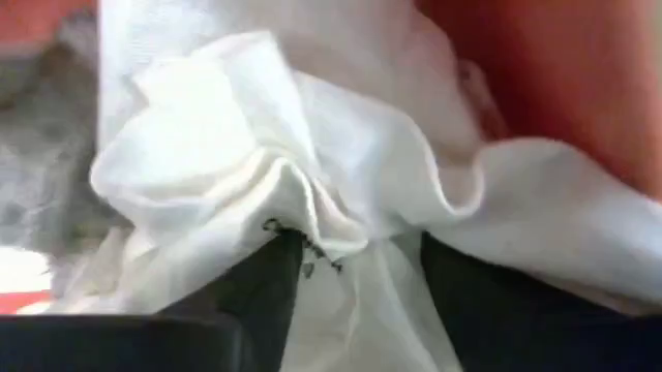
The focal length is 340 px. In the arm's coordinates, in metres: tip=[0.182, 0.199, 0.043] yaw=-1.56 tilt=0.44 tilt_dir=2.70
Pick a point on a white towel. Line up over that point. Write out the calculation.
White towel: pixel (259, 177)
Going straight down, the gripper lands at: (368, 247)
Offset right in the image ≈ -0.032 m
Offset up in the image ≈ 0.026 m
Image right, in the arm's axes = (cos(yaw), sin(yaw)) = (cos(-1.56), sin(-1.56)) = (0.011, -1.000)
Image up, in the arm's axes = (-sin(yaw), cos(yaw)) = (1.000, 0.011)
Move = offset right * image right + offset up * image up = -0.032 * (0.011, -1.000) + 0.026 * (1.000, 0.011) = (0.026, 0.032) m
Goal = tip + move = (0.182, 0.199) + (0.026, 0.032) = (0.208, 0.231) m
Distance to move = sqrt(0.026^2 + 0.032^2) = 0.041 m
Lined up before moving (within 0.02 m)? 0.041 >= 0.02, so no
